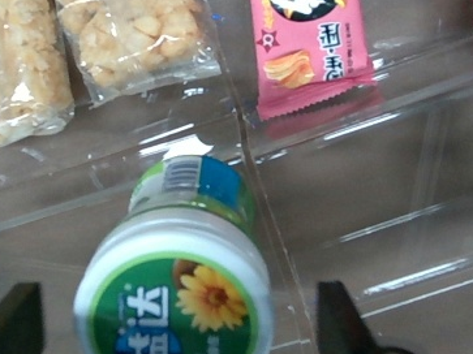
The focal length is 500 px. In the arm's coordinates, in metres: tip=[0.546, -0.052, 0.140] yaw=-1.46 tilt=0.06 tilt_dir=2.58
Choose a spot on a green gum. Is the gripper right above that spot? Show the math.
Green gum: at (173, 306)
Where the gripper would land: (184, 290)
Error right in the picture: about 0.000 m
Error up in the picture: about 0.008 m, after correcting for the viewing angle (in raw pixels, the point is below the landing spot)
Picture right, in the arm's axes = (cos(yaw), sin(yaw)) = (cos(-1.46), sin(-1.46)) = (0.111, -0.994)
Picture up, in the arm's axes = (-sin(yaw), cos(yaw)) = (0.994, 0.111)
Move = error right * picture right + error up * picture up = 0.000 * (0.111, -0.994) + 0.008 * (0.994, 0.111) = (0.008, 0.001) m
New position = tip + move = (0.546, -0.052) + (0.008, 0.001) = (0.554, -0.051) m
Length of the move = sqrt(0.008^2 + 0.001^2) = 0.008 m
Lined up (within 0.02 m)? 0.008 < 0.02, so yes
